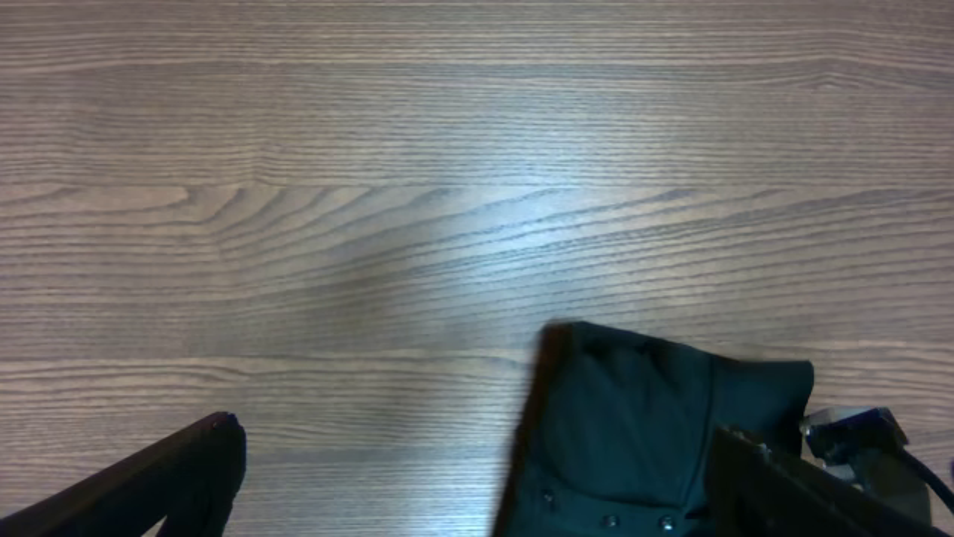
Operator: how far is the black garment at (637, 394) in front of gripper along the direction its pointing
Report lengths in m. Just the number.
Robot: 0.197
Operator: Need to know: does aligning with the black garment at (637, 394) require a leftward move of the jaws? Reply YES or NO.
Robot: NO
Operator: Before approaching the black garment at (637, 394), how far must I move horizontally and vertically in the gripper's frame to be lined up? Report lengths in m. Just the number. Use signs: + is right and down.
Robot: 0.112, 0.156
